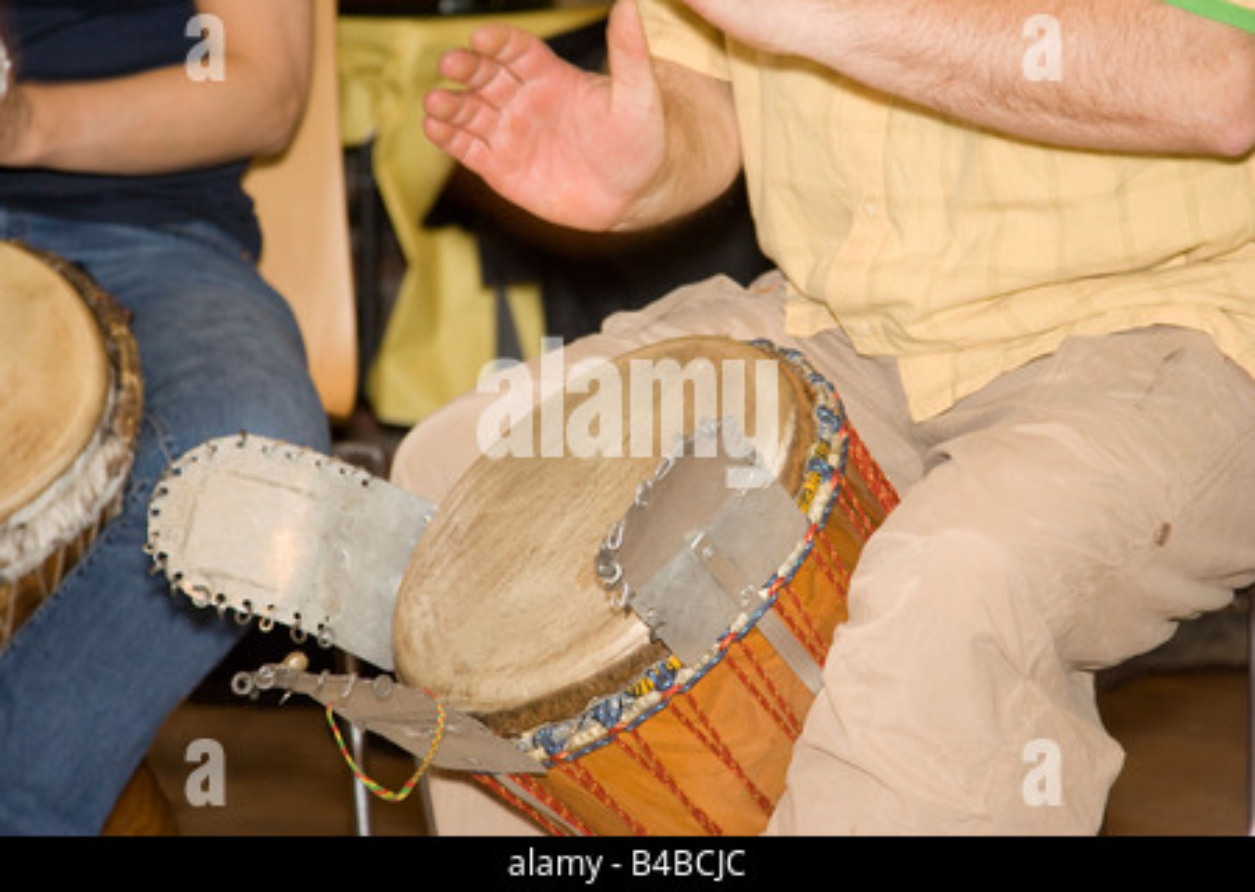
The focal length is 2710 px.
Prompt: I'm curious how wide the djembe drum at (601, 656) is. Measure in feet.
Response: Maybe 1.0 feet.

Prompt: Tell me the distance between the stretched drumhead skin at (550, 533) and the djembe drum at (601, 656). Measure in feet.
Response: It's about 0.4 feet.

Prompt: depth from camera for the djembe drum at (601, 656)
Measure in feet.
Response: Depth: 5.2 feet.

